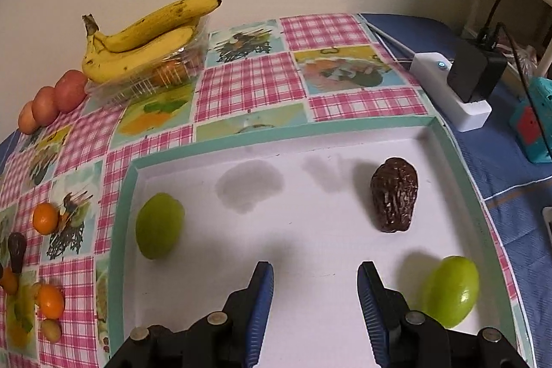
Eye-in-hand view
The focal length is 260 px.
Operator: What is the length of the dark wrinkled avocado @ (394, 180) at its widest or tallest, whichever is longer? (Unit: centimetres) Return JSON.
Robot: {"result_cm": 5.6}
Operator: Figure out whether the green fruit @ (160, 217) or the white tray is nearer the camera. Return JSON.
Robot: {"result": "green fruit"}
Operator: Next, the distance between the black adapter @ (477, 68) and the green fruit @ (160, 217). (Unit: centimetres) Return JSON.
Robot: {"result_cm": 30.9}
